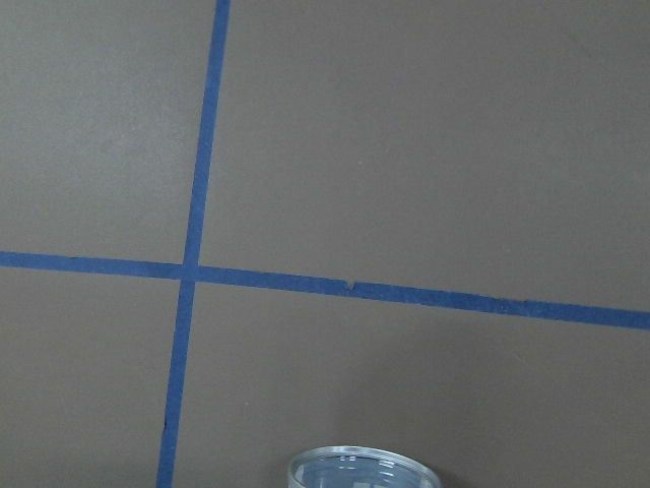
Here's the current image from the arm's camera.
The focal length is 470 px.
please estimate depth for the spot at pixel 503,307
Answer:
277 millimetres
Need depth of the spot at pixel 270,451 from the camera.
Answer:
285 millimetres
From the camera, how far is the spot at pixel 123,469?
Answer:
294 millimetres
